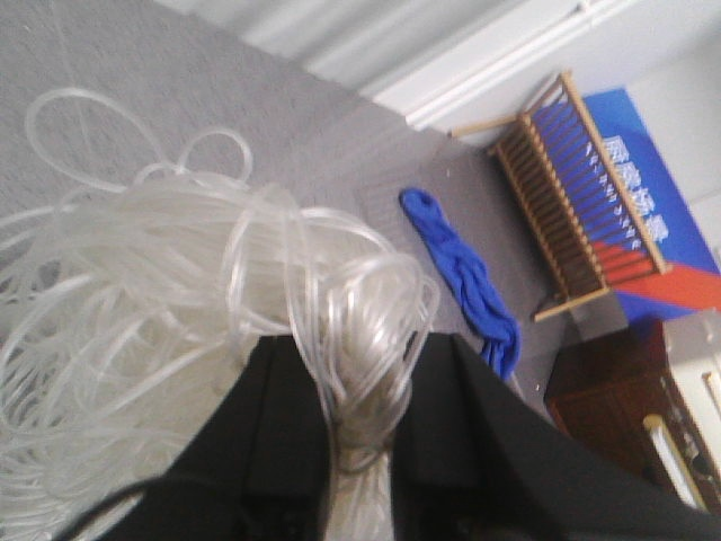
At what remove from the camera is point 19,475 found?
18.1 cm

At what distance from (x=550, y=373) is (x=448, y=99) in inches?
23.49

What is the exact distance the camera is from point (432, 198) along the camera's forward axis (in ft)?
2.99

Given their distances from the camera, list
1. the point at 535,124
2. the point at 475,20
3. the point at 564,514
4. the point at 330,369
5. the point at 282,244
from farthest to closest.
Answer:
the point at 535,124
the point at 475,20
the point at 282,244
the point at 330,369
the point at 564,514

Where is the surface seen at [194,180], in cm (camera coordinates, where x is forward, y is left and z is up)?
(14.8, 4.5, 1.7)

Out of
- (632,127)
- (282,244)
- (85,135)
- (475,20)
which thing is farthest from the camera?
(632,127)

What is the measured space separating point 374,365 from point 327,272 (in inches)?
0.99

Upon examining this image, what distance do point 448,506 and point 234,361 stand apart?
0.236 ft

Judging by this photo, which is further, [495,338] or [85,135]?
[495,338]

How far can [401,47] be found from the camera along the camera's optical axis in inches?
33.84

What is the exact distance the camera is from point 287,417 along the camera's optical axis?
0.09 metres

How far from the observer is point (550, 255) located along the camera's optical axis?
54.67 inches

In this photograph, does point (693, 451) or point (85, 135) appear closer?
point (85, 135)

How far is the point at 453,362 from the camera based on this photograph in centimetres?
10.8

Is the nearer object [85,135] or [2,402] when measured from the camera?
[2,402]

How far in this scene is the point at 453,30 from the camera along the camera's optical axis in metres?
0.87

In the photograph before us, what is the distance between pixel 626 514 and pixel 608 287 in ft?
4.16

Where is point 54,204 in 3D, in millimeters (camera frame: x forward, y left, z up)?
(382, 210, 28)

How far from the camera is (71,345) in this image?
16.4 centimetres

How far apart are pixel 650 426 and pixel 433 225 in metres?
0.48

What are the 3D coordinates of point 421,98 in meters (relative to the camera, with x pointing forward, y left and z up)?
(1.053, -0.115, 0.279)

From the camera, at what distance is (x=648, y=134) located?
55.72 inches

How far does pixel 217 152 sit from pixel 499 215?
93.0 cm
